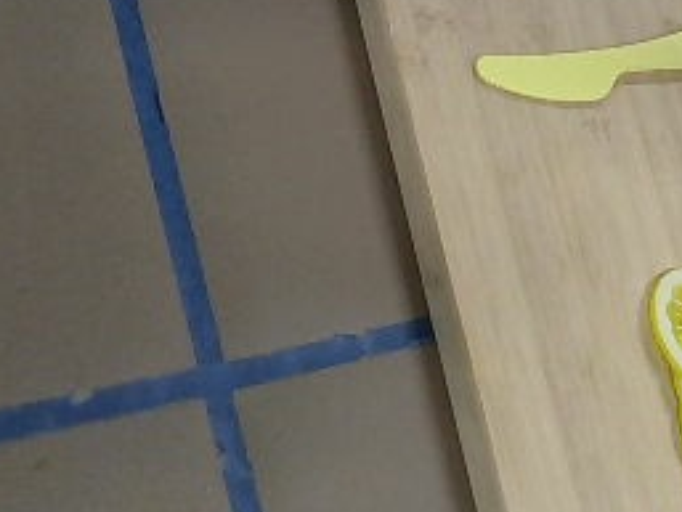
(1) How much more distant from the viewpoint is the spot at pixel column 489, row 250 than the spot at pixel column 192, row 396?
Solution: 6.2 cm
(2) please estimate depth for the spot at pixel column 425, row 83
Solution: 47.8 cm
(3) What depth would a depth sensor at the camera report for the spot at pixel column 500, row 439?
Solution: 44.9 cm
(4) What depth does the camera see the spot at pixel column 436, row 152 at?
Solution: 47.1 cm
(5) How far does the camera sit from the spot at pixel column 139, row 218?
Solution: 41.8 cm
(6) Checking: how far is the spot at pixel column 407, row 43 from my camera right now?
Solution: 47.8 cm
